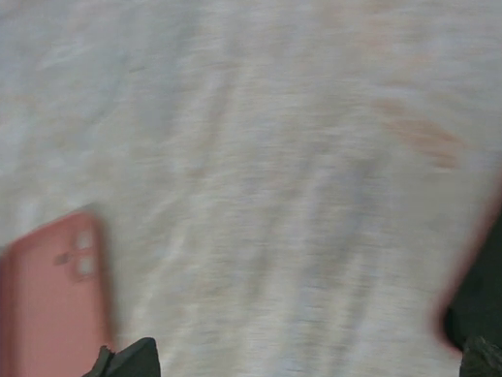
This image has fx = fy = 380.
| the phone at (52, 303) lateral side | left |
| the phone at (52, 303) distance along gripper axis | 11.7 cm |
